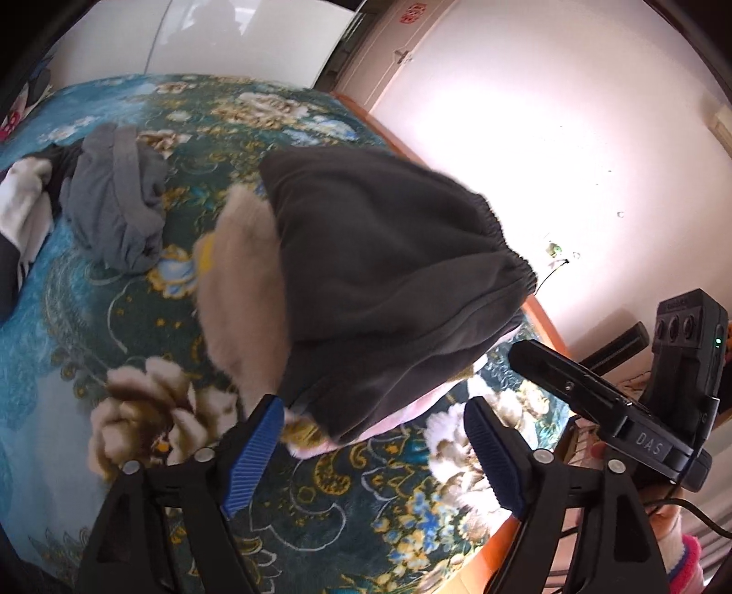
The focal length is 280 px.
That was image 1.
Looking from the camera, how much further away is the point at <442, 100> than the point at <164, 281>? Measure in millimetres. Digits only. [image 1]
1470
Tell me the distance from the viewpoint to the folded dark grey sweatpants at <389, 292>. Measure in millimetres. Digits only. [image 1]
129
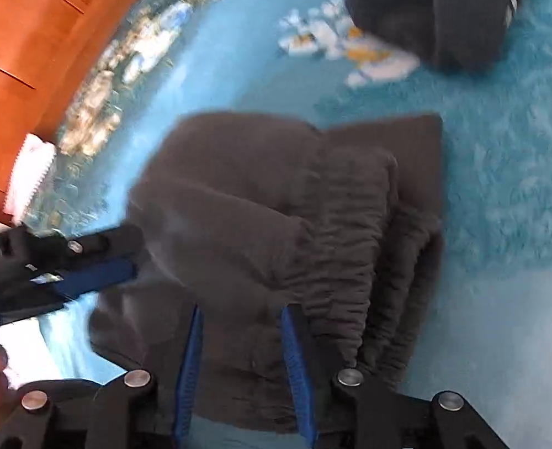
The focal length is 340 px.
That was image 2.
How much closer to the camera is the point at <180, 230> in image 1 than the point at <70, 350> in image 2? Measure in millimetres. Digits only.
55
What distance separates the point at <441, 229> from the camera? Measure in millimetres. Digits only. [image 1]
192
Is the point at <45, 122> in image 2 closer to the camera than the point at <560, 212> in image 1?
Yes
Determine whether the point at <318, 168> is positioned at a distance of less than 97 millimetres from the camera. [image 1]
No
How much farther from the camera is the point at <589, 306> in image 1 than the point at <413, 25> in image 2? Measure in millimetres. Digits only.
1180
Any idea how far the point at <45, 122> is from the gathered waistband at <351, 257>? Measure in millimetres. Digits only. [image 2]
948
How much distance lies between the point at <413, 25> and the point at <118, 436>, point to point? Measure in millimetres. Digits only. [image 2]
275
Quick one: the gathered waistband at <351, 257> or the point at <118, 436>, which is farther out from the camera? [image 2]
gathered waistband at <351, 257>
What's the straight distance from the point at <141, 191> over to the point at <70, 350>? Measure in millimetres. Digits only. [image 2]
303
